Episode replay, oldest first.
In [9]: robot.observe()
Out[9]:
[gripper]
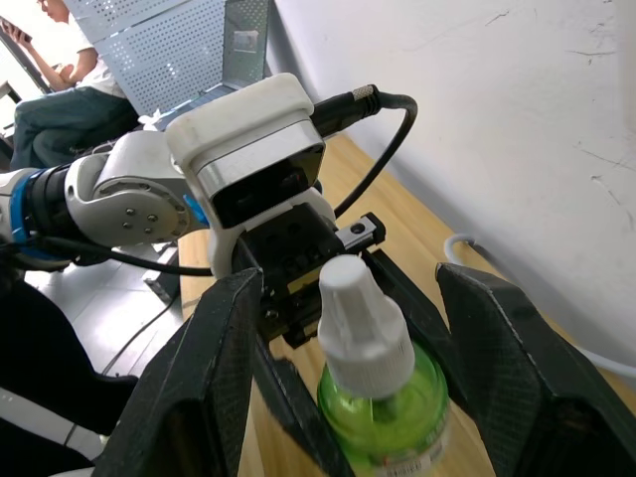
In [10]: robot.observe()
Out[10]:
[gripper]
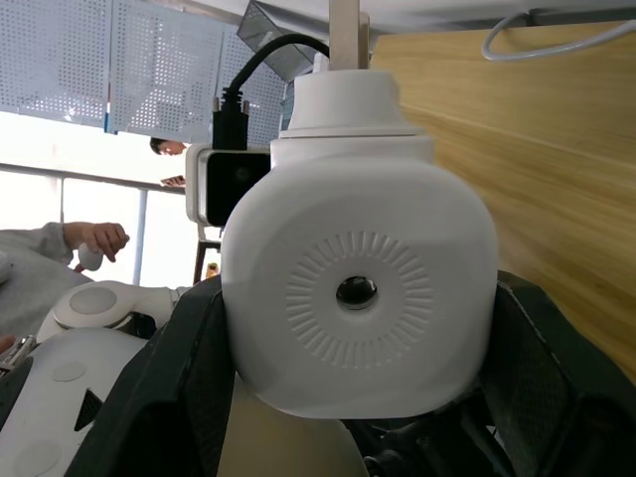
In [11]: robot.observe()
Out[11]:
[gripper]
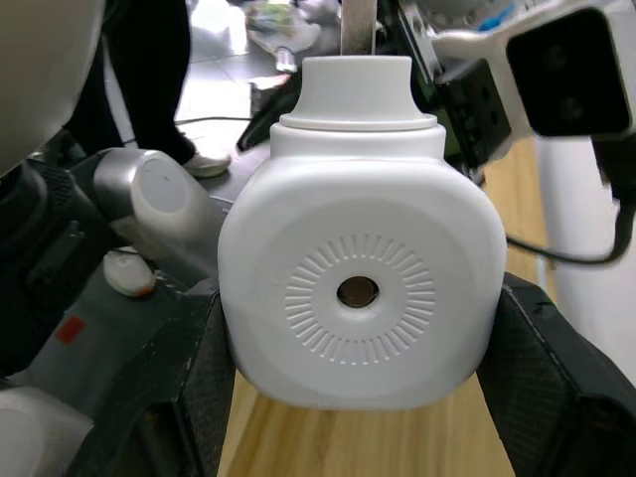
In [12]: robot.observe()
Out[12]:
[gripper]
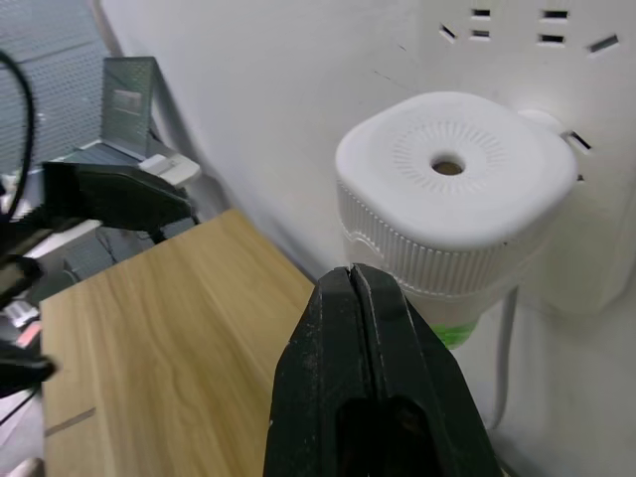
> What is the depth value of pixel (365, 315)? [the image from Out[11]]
~81 mm
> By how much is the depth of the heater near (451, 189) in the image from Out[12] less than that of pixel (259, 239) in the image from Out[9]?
55 mm
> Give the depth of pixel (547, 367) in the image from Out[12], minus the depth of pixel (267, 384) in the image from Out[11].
127 mm
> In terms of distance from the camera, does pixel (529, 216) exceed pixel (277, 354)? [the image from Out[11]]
Yes
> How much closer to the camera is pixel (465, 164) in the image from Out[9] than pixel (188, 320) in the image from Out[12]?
84 mm
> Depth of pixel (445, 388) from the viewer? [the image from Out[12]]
~62 mm
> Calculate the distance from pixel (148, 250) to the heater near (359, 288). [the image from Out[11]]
~335 mm
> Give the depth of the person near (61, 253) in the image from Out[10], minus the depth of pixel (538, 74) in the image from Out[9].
726 mm
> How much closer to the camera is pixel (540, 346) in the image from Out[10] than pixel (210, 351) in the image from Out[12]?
328 mm
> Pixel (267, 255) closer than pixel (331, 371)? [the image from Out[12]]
No
